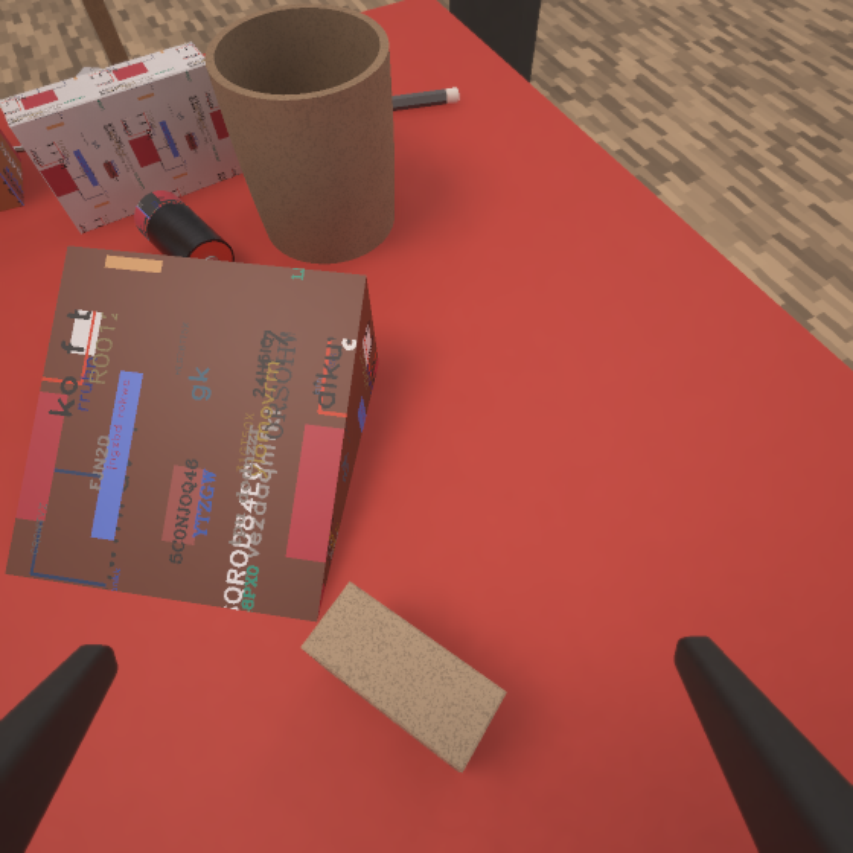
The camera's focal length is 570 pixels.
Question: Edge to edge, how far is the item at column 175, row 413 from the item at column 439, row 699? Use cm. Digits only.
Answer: 1.5

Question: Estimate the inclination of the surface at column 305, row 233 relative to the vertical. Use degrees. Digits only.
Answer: 4

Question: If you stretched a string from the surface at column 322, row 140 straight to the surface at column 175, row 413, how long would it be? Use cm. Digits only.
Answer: 15.6

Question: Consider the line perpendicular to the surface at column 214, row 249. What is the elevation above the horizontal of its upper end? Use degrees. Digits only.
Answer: 2

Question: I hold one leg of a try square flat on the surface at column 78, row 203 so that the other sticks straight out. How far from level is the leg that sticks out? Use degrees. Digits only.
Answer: 0

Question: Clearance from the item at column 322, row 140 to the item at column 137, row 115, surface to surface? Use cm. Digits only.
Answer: 3.6

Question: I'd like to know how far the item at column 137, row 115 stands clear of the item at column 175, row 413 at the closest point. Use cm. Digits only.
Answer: 10.4

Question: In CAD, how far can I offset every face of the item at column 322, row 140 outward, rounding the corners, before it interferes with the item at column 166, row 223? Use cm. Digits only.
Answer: 2.7

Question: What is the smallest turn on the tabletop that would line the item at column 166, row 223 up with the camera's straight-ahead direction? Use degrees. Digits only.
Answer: 41

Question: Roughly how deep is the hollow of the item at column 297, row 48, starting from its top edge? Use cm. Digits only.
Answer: 10.4

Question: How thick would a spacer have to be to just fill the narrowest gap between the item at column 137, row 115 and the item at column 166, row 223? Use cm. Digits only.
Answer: 3.1

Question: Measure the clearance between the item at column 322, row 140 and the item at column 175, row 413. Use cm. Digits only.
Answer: 6.9

